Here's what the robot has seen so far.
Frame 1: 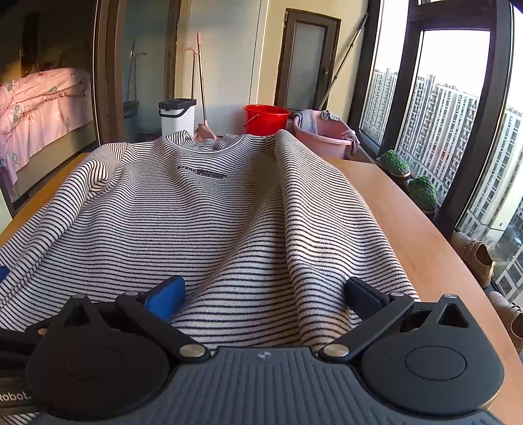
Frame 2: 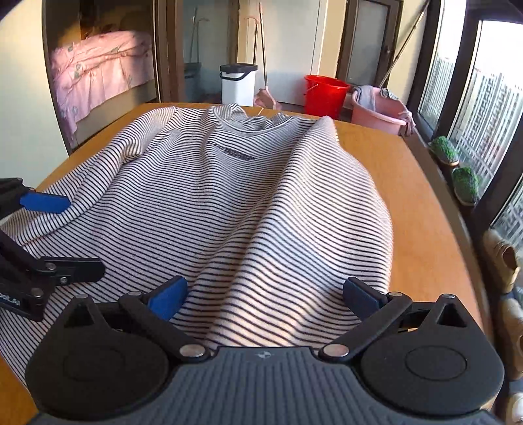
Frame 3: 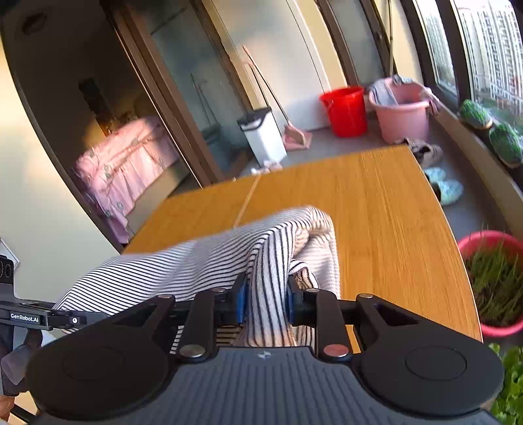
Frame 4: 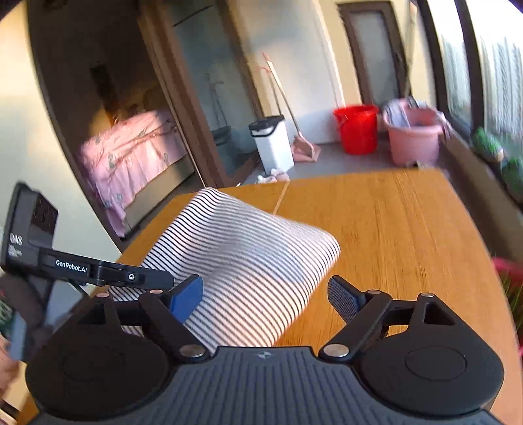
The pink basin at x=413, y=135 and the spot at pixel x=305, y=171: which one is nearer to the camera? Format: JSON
{"answer": "pink basin at x=413, y=135"}
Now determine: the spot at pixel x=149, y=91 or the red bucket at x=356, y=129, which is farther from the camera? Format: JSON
{"answer": "spot at pixel x=149, y=91"}
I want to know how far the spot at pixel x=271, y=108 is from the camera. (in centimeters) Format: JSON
{"answer_cm": 191.5}
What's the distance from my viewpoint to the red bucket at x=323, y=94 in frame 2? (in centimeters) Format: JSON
{"answer_cm": 150.0}
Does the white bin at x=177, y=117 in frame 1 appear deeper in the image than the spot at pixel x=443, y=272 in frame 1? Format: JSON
{"answer": true}
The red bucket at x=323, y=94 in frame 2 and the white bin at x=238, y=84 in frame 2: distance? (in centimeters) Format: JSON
{"answer_cm": 59.3}
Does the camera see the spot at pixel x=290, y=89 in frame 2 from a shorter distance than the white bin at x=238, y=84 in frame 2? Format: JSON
{"answer": false}
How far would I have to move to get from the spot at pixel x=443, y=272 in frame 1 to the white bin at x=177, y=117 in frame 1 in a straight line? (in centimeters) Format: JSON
{"answer_cm": 149.9}
